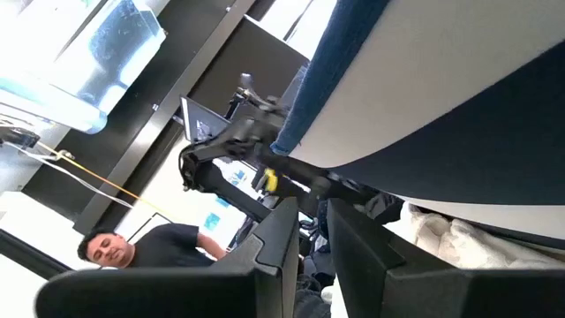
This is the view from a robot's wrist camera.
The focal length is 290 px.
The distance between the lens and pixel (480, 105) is 7.1 cm.
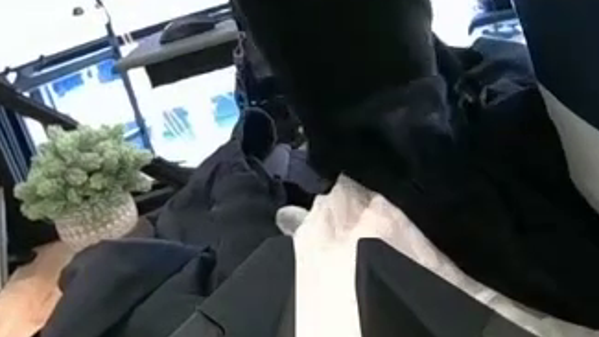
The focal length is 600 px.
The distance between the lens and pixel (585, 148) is 27.5 cm.
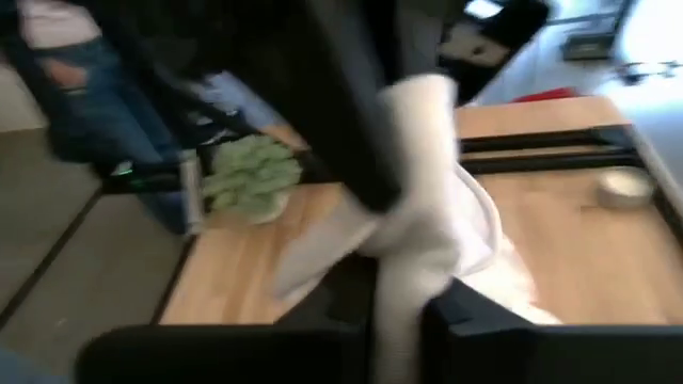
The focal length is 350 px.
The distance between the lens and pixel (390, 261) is 8.0 cm.
